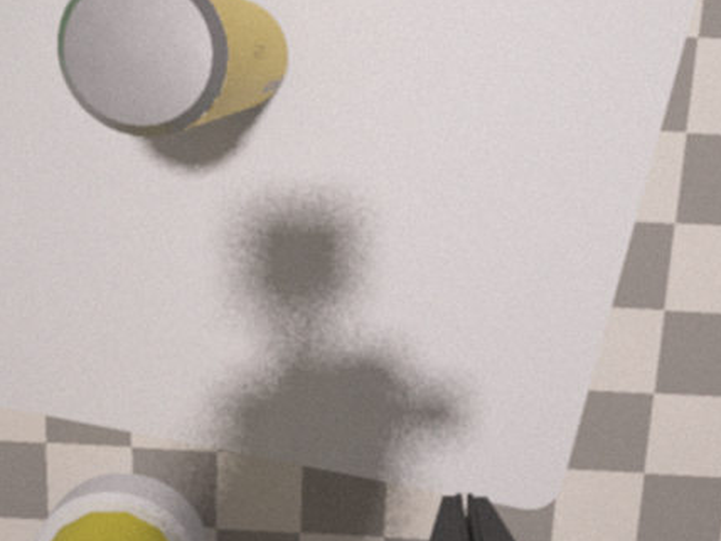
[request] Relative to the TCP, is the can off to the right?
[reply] no
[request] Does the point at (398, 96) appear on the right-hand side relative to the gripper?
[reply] no
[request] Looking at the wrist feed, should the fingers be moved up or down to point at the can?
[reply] up
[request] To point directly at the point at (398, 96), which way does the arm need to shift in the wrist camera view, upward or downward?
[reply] up
